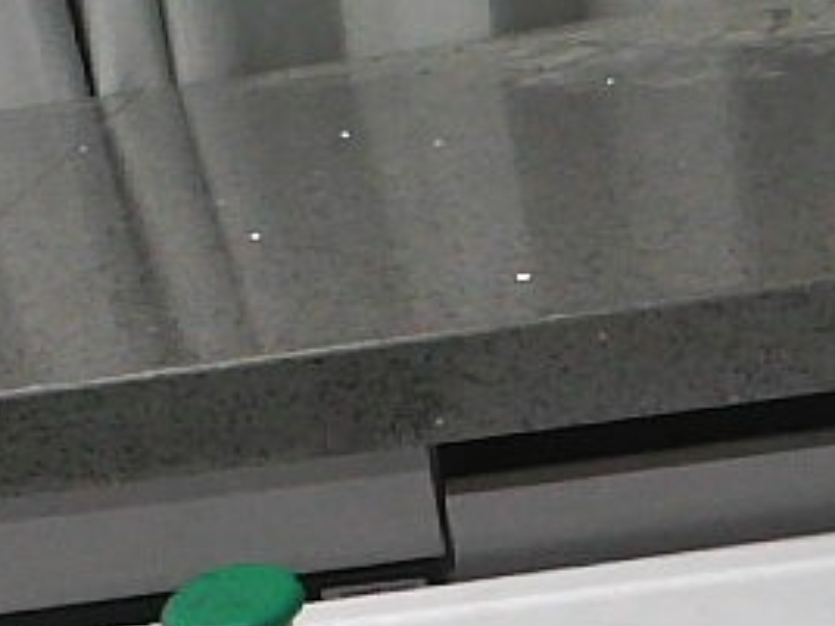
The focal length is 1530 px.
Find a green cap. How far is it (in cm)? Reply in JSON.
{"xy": [238, 605], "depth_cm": 40.8}
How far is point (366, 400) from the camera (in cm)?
52.4
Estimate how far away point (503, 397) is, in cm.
52.3
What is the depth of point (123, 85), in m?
1.11
